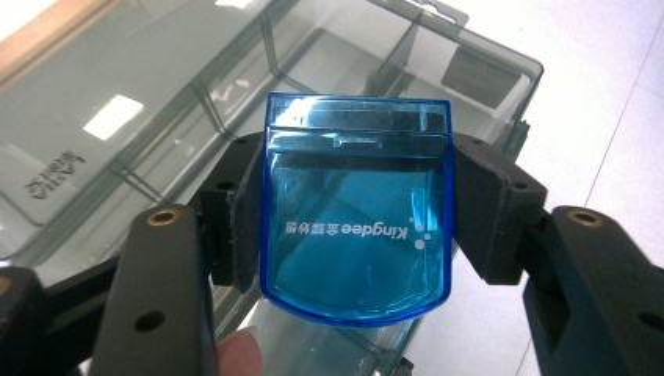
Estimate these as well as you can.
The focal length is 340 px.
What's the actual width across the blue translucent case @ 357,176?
0.047m

